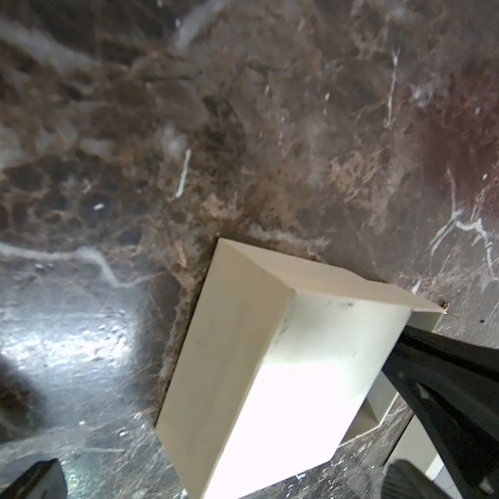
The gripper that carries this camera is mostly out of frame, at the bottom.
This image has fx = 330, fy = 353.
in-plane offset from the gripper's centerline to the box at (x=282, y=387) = 19 mm to the right, 18 mm up
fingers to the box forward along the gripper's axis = 16 mm
